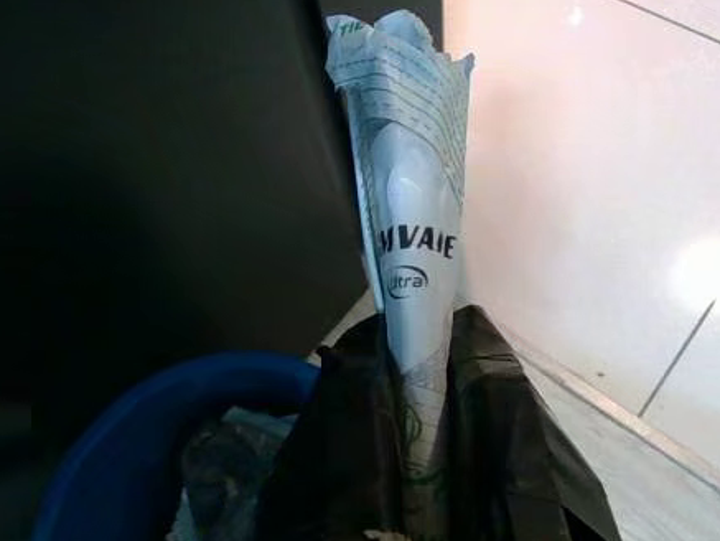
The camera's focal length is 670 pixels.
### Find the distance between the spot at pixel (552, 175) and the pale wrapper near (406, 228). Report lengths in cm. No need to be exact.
approx. 82 cm

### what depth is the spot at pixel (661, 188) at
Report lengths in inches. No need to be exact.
approx. 33 in

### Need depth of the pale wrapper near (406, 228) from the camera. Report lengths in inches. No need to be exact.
approx. 3 in

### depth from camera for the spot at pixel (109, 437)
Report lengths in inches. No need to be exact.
approx. 19 in

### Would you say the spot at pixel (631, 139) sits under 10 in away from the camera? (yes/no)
no

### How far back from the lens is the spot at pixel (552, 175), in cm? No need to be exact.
approx. 86 cm

